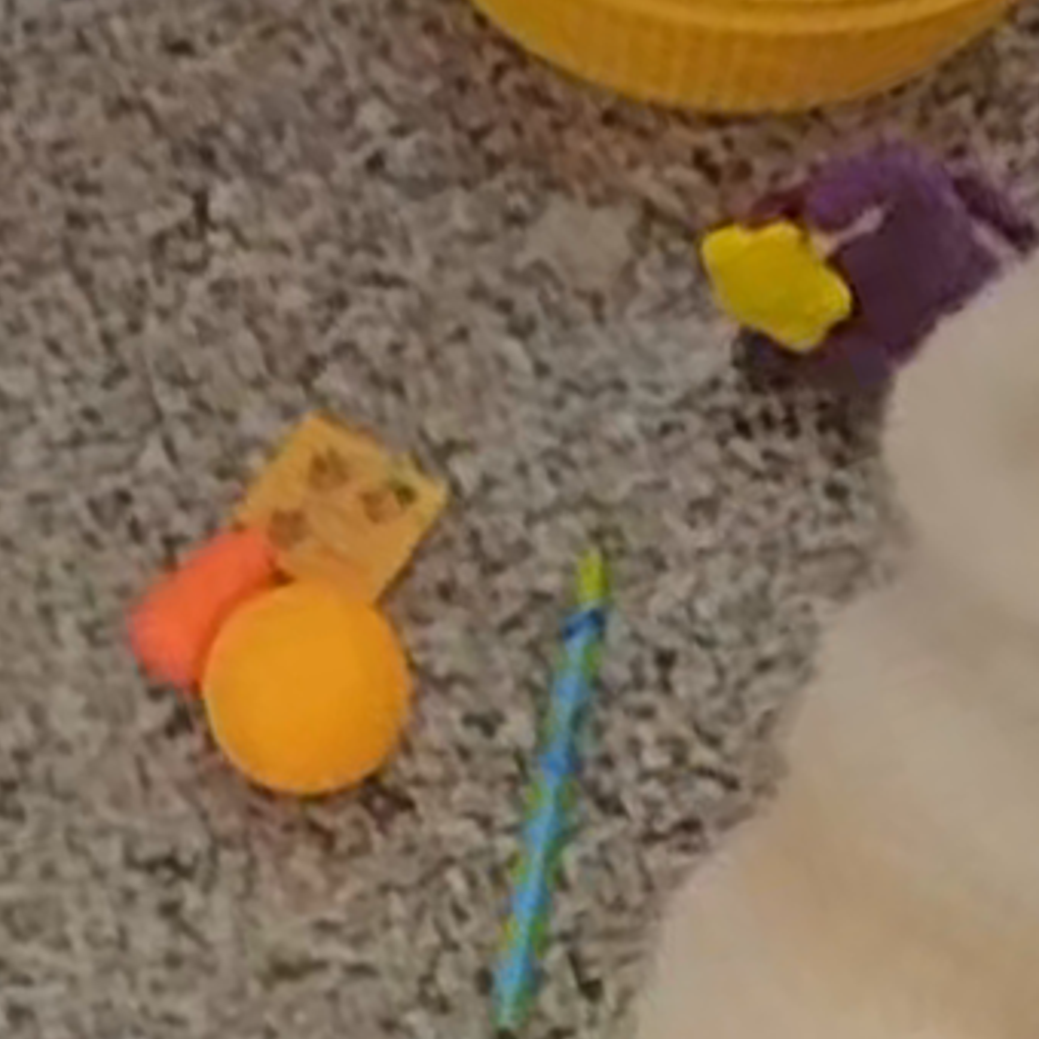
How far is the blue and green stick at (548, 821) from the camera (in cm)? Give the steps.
Opposite edges: (596, 550), (506, 1032)
True size: about 9.5 cm
Size in pixels = sqrt((596 - 506)^2 + (1032 - 550)^2) = 490 px
Focal length: about 2400 px
Distance from the camera = focal length * true size / size in pixels = 2400 * 9.5 / 490 = 46.5 cm
